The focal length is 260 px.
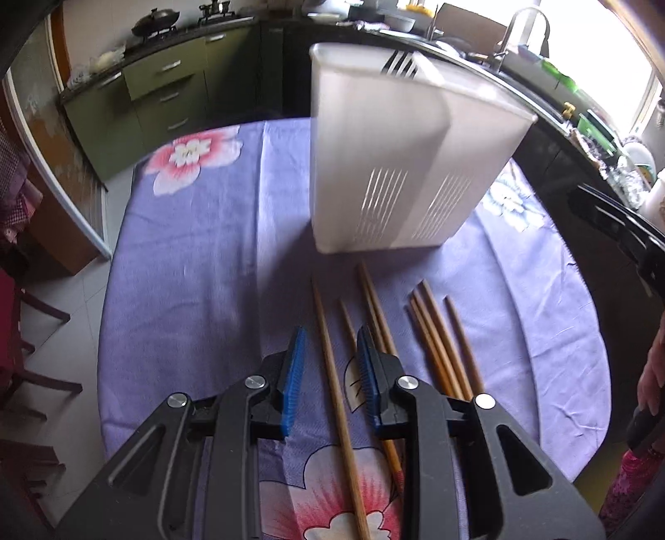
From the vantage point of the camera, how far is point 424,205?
17.7cm

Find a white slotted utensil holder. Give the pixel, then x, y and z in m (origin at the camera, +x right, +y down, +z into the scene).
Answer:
(399, 158), at (0.040, -0.066, 0.134)

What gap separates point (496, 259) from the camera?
24.2cm

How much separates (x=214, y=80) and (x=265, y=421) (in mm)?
1781

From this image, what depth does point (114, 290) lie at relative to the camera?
187 mm

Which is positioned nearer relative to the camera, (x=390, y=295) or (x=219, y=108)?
(x=390, y=295)

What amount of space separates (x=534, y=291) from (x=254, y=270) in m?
0.303

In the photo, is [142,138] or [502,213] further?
[142,138]

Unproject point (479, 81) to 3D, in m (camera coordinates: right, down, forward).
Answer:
(0.114, -0.145, 0.128)

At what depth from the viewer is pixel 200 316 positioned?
0.614 ft

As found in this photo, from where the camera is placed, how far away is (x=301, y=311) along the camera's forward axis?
0.197 m

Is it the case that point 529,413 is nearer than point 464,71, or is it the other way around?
point 464,71

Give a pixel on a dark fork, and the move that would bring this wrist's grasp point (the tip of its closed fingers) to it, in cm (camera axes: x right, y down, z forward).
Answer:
[400, 63], offset (4.7, -17.3, -0.8)

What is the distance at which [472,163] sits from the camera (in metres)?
0.140

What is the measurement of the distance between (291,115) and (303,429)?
169.7cm

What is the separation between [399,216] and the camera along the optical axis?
18.6 centimetres

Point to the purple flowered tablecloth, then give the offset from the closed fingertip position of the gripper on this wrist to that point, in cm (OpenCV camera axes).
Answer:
[187, 266], offset (-12.9, -4.0, 7.6)

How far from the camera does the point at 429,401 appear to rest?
0.218ft

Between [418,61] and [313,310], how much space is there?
203 millimetres

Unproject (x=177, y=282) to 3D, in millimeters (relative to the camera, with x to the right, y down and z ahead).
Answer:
(-136, 9, 199)
